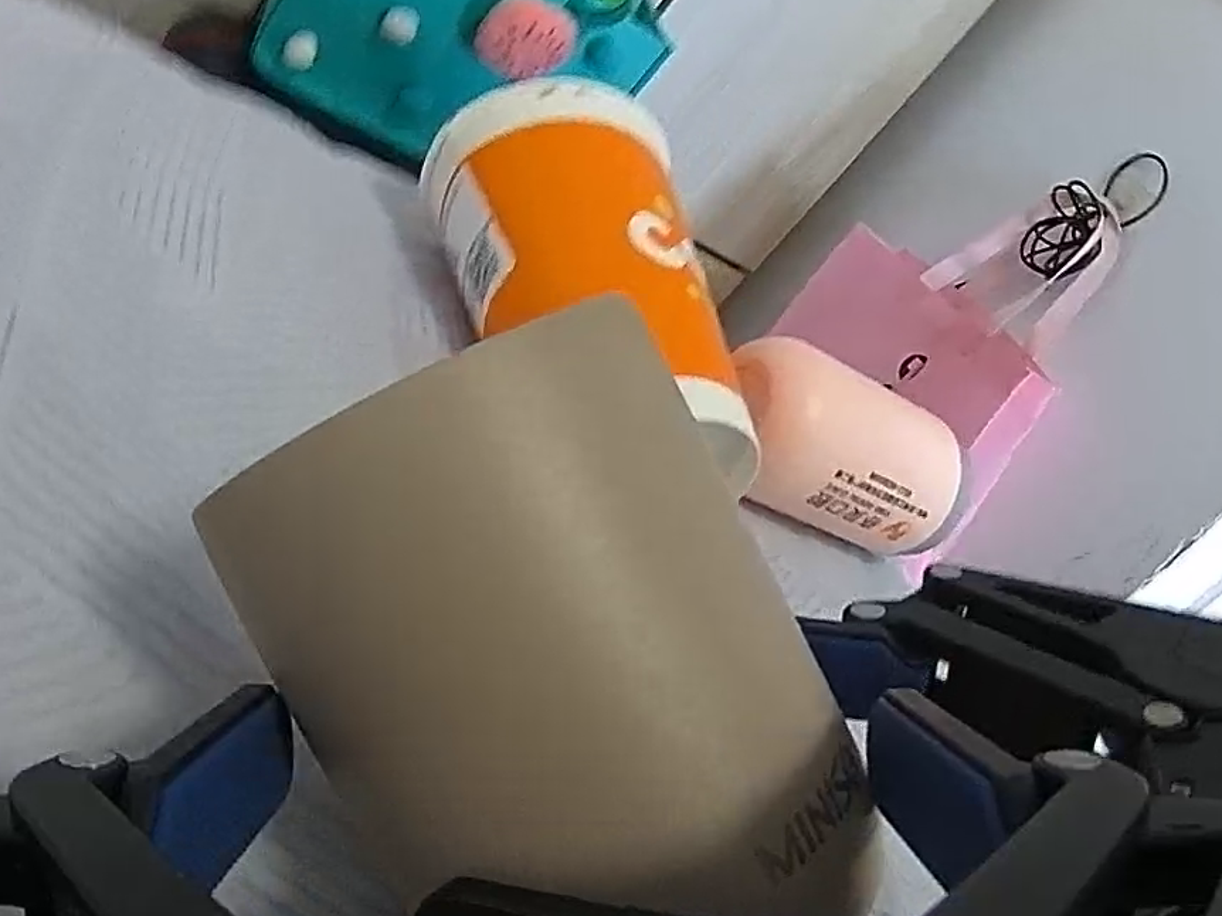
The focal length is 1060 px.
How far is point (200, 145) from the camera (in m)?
0.31
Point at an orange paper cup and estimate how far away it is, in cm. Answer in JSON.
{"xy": [545, 183], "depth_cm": 30.7}
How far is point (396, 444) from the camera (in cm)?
11.8
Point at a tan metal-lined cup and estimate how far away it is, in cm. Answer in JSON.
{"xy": [505, 593], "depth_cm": 11.8}
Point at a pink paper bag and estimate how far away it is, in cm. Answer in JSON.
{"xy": [930, 331], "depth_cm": 98.3}
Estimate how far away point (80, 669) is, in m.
0.16
